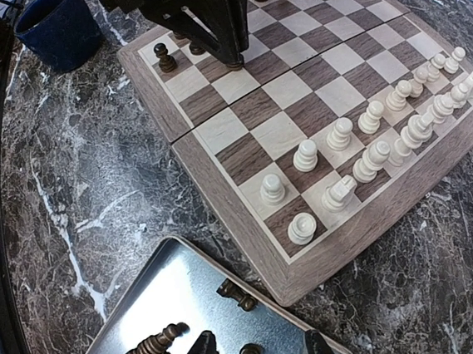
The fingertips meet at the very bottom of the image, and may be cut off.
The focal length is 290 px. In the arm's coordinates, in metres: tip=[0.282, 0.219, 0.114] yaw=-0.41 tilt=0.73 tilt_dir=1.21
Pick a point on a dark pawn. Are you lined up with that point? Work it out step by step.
Dark pawn: pixel (167, 61)
Where the gripper would land if it went straight down: (266, 313)
Gap right in the picture ~ -0.082 m
Gap up in the picture ~ 0.199 m
Picture right, in the arm's axes = (cos(yaw), sin(yaw)) = (cos(-0.41), sin(-0.41)) = (0.917, -0.399)
Picture up, in the arm's axes = (-sin(yaw), cos(yaw)) = (0.399, 0.917)
Move = gap right * picture right + gap up * picture up = -0.082 * (0.917, -0.399) + 0.199 * (0.399, 0.917) = (0.004, 0.215) m
Goal = tip + move = (0.282, 0.219) + (0.004, 0.215) = (0.286, 0.434) m
Distance to move = sqrt(0.004**2 + 0.215**2) = 0.215 m
Lined up (within 0.02 m)? 0.215 >= 0.02, so no
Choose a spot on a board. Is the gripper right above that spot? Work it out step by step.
Board: pixel (322, 57)
Where the gripper would land if it went straight down: (266, 313)
Gap right in the picture ~ 0.050 m
Gap up in the picture ~ 0.201 m
Picture right, in the arm's axes = (cos(yaw), sin(yaw)) = (cos(-0.41), sin(-0.41)) = (0.917, -0.399)
Picture up, in the arm's axes = (-sin(yaw), cos(yaw)) = (0.399, 0.917)
Move = gap right * picture right + gap up * picture up = 0.050 * (0.917, -0.399) + 0.201 * (0.399, 0.917) = (0.126, 0.164) m
Goal = tip + move = (0.282, 0.219) + (0.126, 0.164) = (0.408, 0.383) m
Distance to move = sqrt(0.126**2 + 0.164**2) = 0.207 m
Lined up (within 0.02 m)? 0.207 >= 0.02, so no
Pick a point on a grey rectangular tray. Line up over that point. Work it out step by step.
Grey rectangular tray: pixel (174, 289)
Where the gripper would land if it went straight down: (266, 313)
Gap right in the picture ~ -0.069 m
Gap up in the picture ~ 0.015 m
Picture right, in the arm's axes = (cos(yaw), sin(yaw)) = (cos(-0.41), sin(-0.41)) = (0.917, -0.399)
Picture up, in the arm's axes = (-sin(yaw), cos(yaw)) = (0.399, 0.917)
Move = gap right * picture right + gap up * picture up = -0.069 * (0.917, -0.399) + 0.015 * (0.399, 0.917) = (-0.057, 0.041) m
Goal = tip + move = (0.282, 0.219) + (-0.057, 0.041) = (0.225, 0.260) m
Distance to move = sqrt((-0.057)**2 + 0.041**2) = 0.070 m
Lined up before the move (within 0.02 m)? 0.070 >= 0.02, so no
